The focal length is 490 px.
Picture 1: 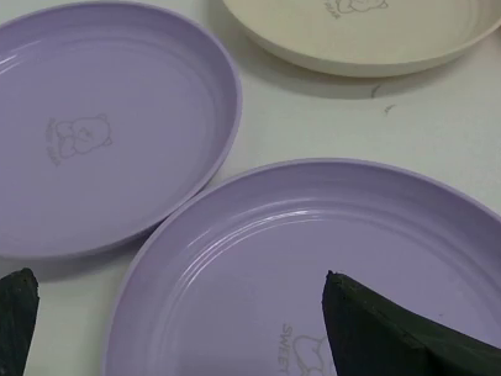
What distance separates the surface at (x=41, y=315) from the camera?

Around 222 mm.

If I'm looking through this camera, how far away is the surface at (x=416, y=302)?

Around 228 mm.

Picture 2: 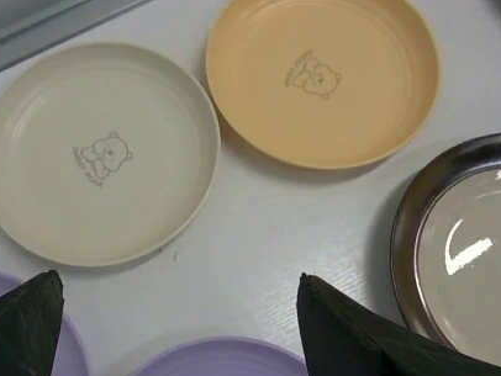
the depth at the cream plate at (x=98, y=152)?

Around 403 mm.

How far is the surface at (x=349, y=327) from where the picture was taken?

Around 99 mm.

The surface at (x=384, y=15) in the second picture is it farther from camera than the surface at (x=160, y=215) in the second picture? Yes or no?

Yes.

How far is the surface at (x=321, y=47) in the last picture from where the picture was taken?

Around 457 mm.

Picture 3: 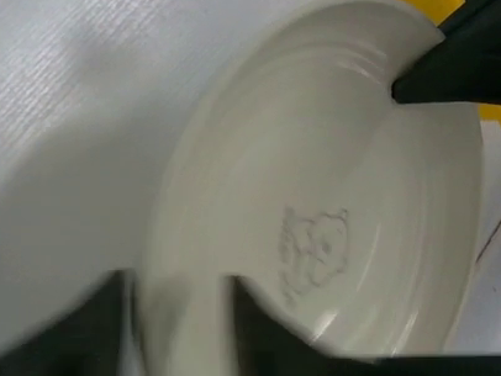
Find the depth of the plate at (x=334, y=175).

Around 218 mm.

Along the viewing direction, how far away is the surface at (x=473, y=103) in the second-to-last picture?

Around 452 mm.

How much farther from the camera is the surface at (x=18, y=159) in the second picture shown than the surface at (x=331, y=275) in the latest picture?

169 mm.

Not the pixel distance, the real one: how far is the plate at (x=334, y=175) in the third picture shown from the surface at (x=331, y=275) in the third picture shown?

Around 46 mm.

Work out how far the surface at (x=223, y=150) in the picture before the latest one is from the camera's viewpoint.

Around 419 mm.

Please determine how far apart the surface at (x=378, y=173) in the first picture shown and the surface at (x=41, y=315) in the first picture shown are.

Around 180 mm.

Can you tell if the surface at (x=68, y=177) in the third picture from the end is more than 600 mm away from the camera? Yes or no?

No.

